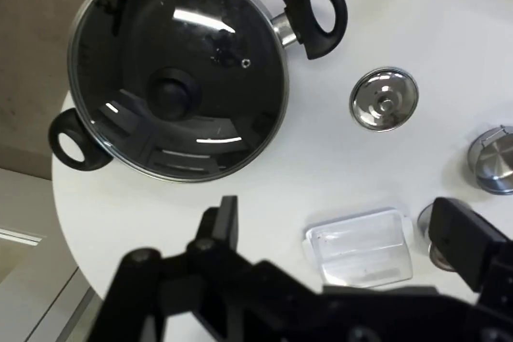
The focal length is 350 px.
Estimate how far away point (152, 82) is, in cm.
38.1
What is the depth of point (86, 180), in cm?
61.4
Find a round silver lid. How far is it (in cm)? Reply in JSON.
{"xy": [384, 92], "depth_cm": 50.0}
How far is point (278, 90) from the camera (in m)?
0.410
